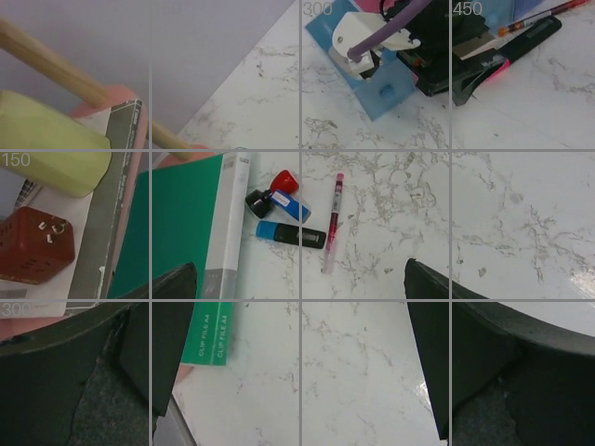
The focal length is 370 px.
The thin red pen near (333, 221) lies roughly 0.346 m from the fingertips.
